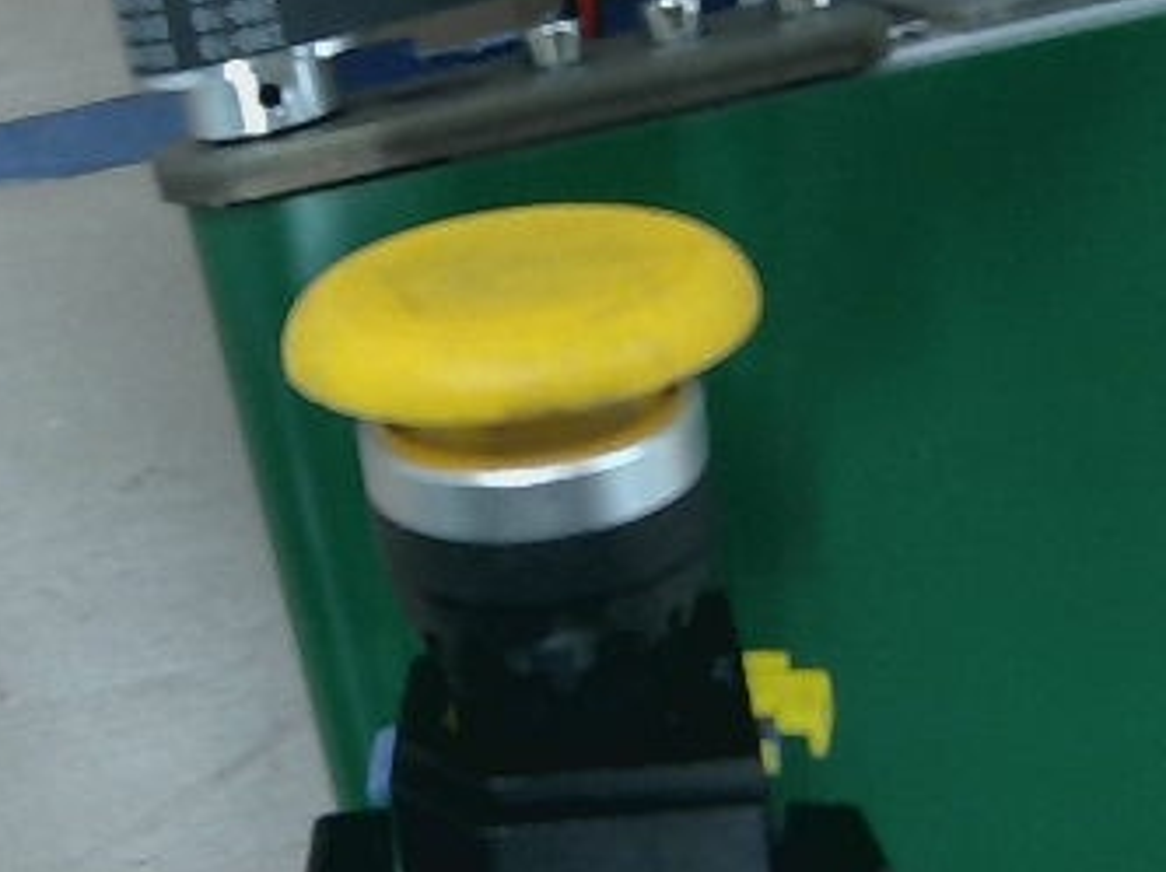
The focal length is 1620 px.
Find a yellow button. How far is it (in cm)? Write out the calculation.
Position in the image: (512, 316)
Opposite edges: (286, 354), (753, 276)
Span in the image = sqrt((753 - 286)^2 + (354 - 276)^2) = 473 px
Real span: about 3.8 cm
Distance = focal length * real span / span in the image = 1620 * 3.8 / 473 = 13.0 cm
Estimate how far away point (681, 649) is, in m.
0.139
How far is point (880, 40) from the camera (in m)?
0.177
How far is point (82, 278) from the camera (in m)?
0.249
